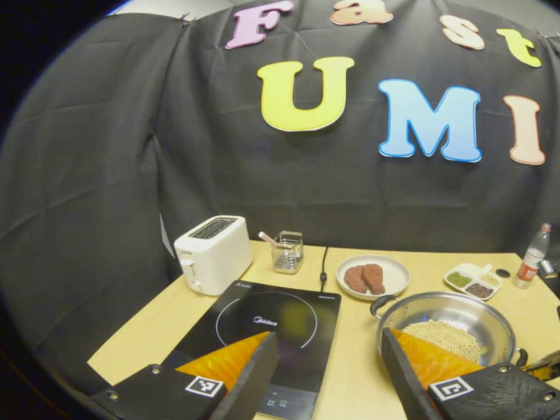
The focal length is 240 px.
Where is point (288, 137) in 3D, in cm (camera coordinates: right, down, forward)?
(2.0, -29.4, 79.5)

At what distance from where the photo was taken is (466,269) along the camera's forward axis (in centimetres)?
53.9

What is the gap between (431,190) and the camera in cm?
68.2

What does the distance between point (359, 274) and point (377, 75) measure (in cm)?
75.6

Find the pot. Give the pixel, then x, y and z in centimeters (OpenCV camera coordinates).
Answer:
(450,318), at (38.0, 28.9, 37.4)

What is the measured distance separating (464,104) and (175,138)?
1184 millimetres

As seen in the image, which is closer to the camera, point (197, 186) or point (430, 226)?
point (430, 226)

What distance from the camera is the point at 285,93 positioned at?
742mm

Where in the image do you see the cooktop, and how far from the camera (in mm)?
(293, 315), 448 mm

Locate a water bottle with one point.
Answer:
(532, 255)

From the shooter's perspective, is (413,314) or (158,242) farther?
(158,242)

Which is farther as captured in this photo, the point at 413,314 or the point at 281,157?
the point at 281,157

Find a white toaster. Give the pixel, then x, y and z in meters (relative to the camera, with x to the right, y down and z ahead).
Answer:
(212,252), at (-0.182, 0.121, 0.585)

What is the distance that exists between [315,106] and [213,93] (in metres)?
0.444

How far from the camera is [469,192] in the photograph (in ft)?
2.059

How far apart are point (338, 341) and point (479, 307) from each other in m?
0.343

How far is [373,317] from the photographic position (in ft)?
1.519

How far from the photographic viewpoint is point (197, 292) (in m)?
0.641

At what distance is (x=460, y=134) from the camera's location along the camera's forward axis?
1.903ft

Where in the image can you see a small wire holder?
(288, 251)

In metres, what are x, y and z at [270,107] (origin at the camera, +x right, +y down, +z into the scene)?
(-0.054, -0.421, 0.775)

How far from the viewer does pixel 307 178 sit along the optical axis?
0.818 meters
